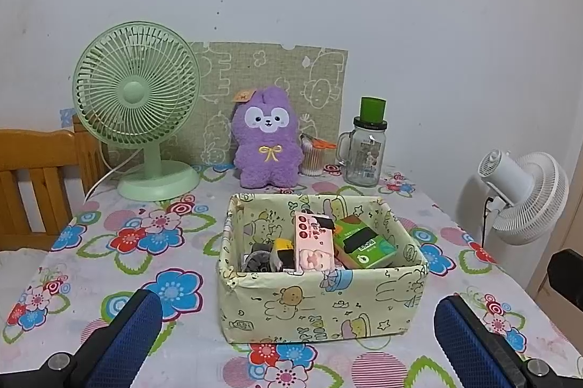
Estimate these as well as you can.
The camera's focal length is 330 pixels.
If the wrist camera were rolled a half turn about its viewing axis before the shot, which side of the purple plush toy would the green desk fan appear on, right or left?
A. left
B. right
B

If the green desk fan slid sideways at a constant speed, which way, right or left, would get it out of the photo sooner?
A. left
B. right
A

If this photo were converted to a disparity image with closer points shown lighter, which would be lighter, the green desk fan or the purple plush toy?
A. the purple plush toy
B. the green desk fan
B

